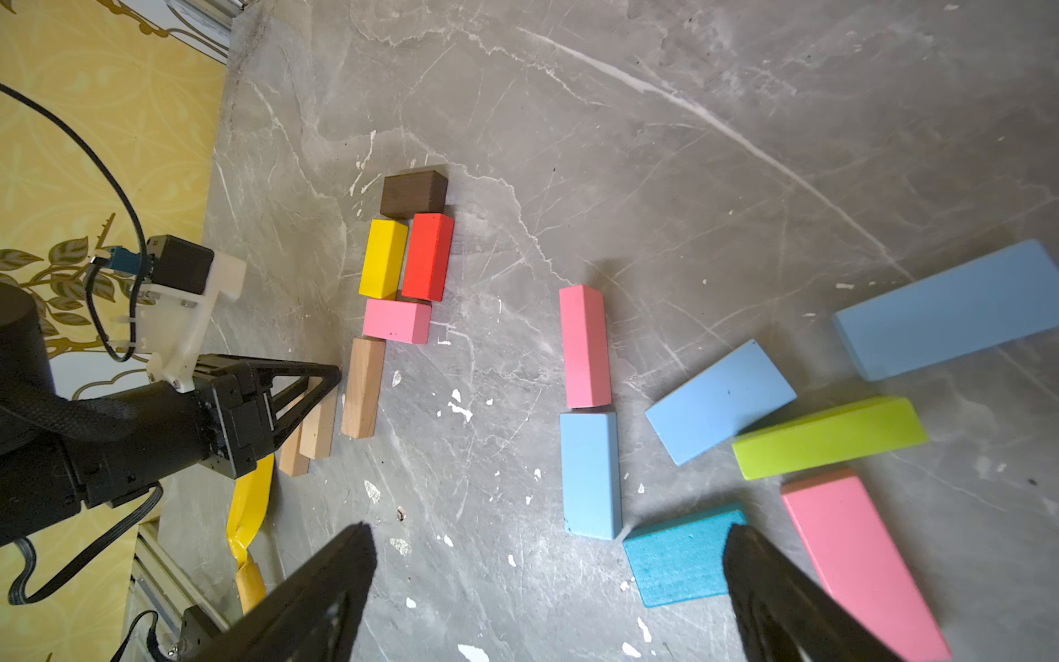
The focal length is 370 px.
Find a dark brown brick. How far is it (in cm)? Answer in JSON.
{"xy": [415, 193], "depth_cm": 29.0}
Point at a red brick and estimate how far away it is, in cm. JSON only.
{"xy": [428, 258], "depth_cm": 27.6}
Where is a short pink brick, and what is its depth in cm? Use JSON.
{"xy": [397, 322], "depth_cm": 28.6}
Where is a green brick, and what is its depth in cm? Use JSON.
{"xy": [825, 439], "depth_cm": 14.1}
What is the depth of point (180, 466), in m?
0.255
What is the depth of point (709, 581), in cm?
16.7
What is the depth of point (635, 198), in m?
0.217
